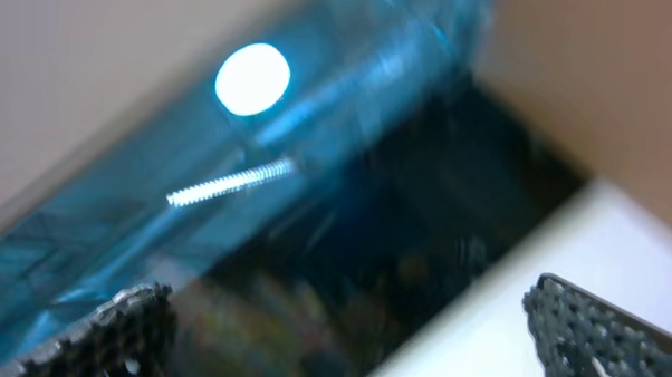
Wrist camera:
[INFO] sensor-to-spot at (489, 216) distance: 7.6 ft
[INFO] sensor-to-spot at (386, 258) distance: 8.0 ft
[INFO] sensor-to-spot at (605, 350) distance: 0.2 ft
